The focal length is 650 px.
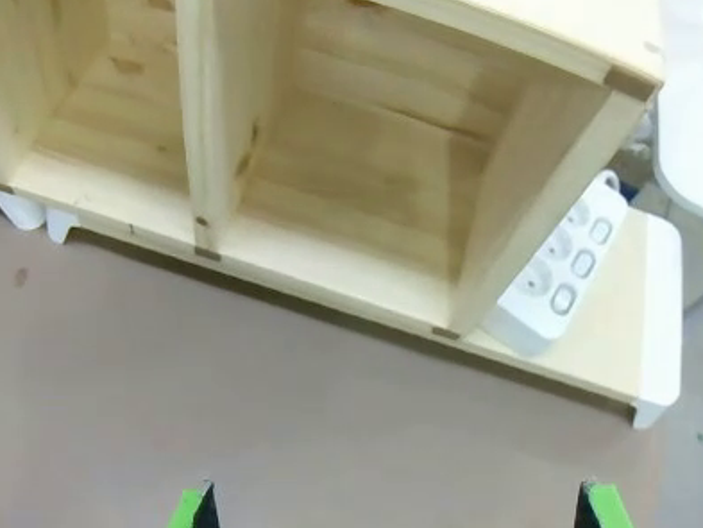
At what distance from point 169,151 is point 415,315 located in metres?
0.237

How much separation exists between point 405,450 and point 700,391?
4.756ft

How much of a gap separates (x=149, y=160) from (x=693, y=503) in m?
1.549

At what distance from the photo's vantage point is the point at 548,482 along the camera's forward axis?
1.608 feet

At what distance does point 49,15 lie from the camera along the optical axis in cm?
44.1

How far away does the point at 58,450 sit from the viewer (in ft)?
1.449

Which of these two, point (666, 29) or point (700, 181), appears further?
point (666, 29)

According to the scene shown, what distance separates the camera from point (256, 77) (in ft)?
1.375

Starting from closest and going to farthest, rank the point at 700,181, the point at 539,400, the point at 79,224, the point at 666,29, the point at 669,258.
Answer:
the point at 79,224
the point at 539,400
the point at 669,258
the point at 700,181
the point at 666,29

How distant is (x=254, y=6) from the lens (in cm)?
35.0

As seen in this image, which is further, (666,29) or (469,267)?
(666,29)

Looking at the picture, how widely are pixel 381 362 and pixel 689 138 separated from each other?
53.9 centimetres

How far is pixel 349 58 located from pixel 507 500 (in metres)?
0.377

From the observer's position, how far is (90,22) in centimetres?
51.1

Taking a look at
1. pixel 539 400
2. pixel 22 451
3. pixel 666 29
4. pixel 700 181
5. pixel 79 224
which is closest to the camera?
pixel 22 451

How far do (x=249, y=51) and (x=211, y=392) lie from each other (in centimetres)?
25.5

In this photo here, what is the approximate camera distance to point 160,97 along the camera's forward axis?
0.534 m

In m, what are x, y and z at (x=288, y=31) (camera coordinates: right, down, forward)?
(-0.047, -0.172, 0.459)

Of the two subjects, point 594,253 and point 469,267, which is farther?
point 594,253

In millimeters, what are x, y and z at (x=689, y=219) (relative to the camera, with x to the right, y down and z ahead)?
(1043, -156, 1825)

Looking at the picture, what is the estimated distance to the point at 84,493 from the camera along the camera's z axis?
430 millimetres

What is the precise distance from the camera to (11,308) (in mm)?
490

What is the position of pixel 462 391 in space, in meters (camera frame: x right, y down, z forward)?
(0.091, 0.103, 0.518)
